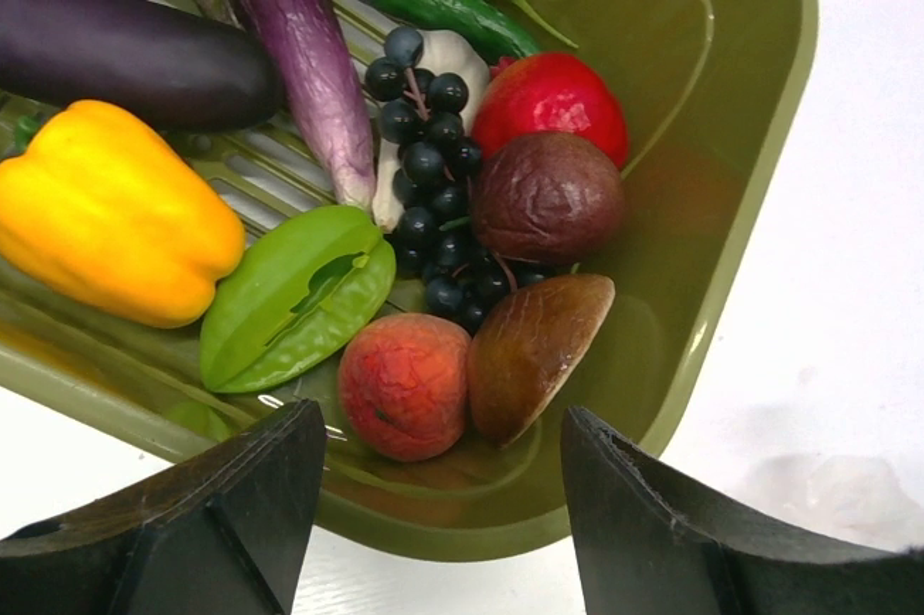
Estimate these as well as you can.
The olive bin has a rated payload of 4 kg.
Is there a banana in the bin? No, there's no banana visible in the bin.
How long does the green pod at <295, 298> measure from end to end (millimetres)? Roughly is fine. Roughly 93 mm.
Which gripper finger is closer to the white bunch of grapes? The grapes in the bin are dark, nearly black, not white.
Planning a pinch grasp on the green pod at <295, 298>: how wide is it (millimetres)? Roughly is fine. 55 mm or so.
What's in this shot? A gripper is over an olive green bin of produce, including a yellow pepper, eggplants, dark grapes and a fuzzy peach-like fruit, on a white surface.
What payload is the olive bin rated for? 4 kg
